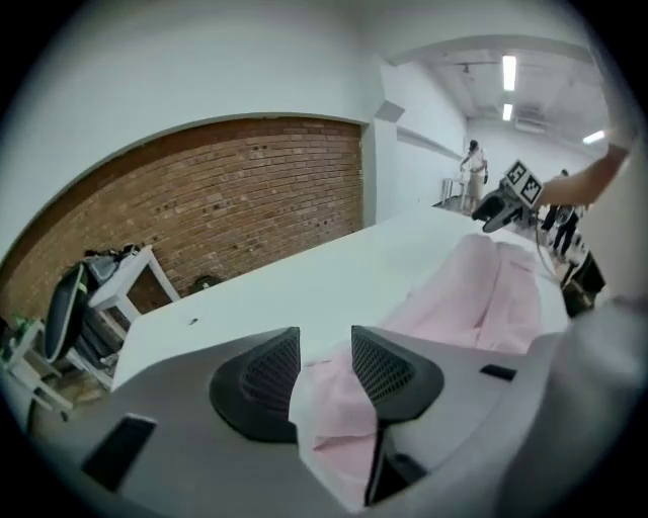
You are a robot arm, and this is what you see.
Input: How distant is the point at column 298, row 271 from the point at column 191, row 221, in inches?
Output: ~42.2 inches
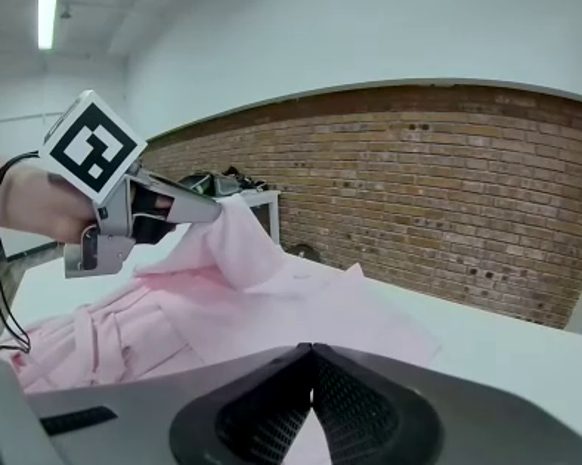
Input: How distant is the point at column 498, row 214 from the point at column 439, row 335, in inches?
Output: ~43.2 inches
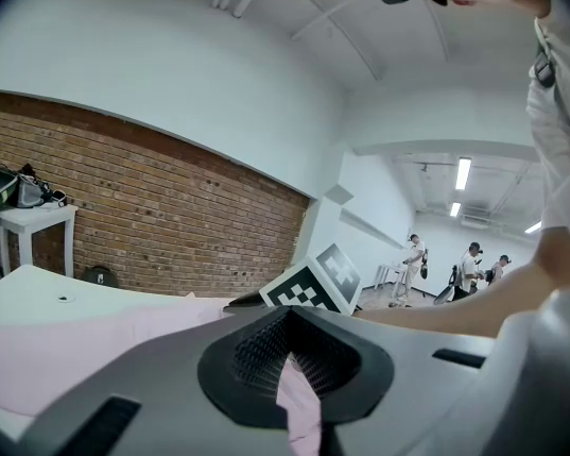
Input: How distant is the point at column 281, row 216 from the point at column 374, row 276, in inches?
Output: ~138.8 inches
